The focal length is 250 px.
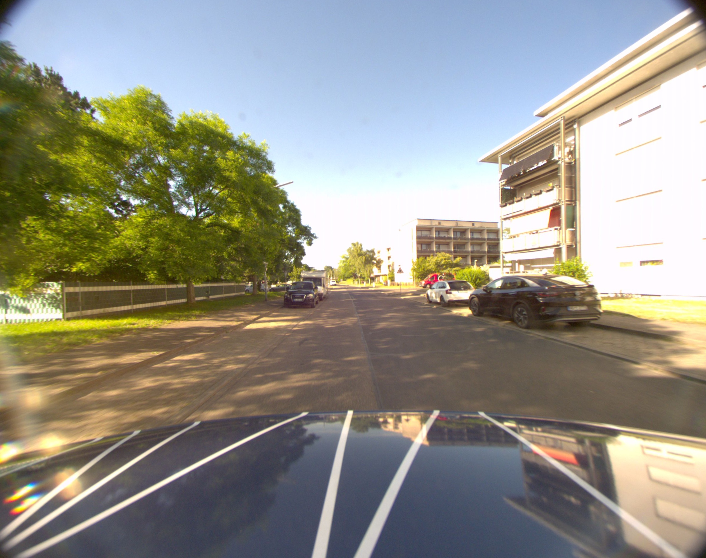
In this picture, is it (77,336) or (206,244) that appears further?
(206,244)

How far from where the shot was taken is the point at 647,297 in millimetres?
14132

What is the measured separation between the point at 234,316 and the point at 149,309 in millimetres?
6276

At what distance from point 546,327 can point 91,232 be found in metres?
13.1

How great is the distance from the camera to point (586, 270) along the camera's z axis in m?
13.3

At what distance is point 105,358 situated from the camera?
5.41 metres

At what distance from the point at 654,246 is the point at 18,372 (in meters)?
24.4

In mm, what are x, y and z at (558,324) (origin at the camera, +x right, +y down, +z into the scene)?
(5283, 1167, 6582)

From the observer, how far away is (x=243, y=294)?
27.4 metres

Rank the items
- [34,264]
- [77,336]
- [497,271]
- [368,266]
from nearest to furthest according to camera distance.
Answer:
[34,264]
[77,336]
[497,271]
[368,266]

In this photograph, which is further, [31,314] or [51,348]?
[31,314]

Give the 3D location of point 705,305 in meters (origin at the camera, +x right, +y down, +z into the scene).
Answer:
(15.36, 1.14, 11.22)

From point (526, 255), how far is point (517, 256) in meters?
0.75

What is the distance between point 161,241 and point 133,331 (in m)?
3.24

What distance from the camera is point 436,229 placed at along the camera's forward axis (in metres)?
53.3

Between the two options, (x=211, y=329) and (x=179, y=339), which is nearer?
(x=179, y=339)

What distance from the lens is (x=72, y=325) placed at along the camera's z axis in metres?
9.71

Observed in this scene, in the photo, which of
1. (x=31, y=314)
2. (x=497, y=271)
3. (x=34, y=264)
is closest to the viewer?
(x=34, y=264)

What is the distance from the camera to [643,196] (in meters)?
14.3

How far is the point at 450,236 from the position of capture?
175 ft

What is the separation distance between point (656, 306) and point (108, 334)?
21.2m

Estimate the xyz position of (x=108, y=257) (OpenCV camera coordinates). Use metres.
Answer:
(-7.61, -0.68, 7.89)

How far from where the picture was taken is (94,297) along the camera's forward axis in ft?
36.2
